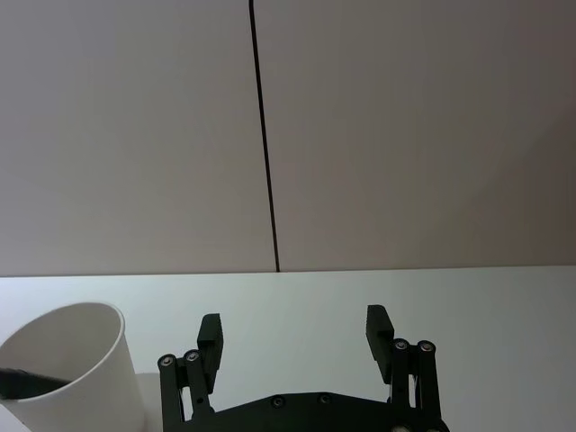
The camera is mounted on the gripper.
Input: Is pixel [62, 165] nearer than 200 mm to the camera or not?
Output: no
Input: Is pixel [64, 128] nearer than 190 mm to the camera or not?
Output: no
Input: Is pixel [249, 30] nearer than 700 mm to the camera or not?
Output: yes
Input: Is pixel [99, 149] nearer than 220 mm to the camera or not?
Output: no
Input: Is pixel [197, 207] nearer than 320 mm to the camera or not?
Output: no
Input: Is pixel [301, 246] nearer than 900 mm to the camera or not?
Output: yes
